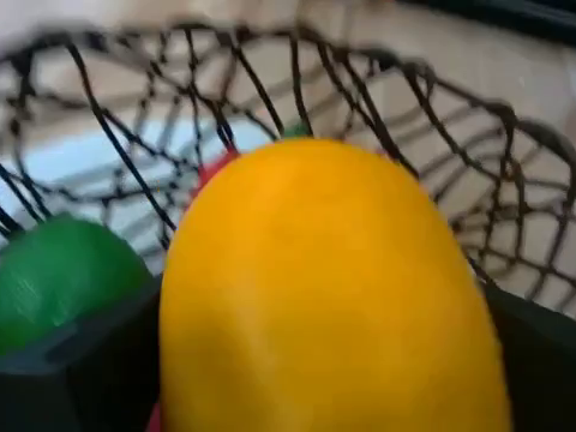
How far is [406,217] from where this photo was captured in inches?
3.19

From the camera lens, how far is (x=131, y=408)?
0.076 meters

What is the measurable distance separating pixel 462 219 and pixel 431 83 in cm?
15.2

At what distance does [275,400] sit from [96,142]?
0.266m

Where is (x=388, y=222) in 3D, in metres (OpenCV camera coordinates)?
(0.020, 0.001, 0.078)

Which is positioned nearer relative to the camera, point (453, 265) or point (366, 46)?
point (453, 265)

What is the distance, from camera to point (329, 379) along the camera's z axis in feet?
0.215

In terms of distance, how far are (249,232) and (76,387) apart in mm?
39

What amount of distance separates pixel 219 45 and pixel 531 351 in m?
0.365

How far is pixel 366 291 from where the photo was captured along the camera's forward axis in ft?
0.229

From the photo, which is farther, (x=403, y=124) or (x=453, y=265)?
(x=403, y=124)

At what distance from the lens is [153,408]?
86mm

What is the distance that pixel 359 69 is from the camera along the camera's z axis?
378mm

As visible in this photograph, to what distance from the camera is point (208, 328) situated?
0.238 feet

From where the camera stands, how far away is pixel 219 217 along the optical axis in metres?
0.082

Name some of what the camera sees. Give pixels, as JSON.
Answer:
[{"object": "green lime", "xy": [53, 294]}]

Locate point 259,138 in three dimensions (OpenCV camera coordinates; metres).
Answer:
(-0.023, -0.061, 0.305)
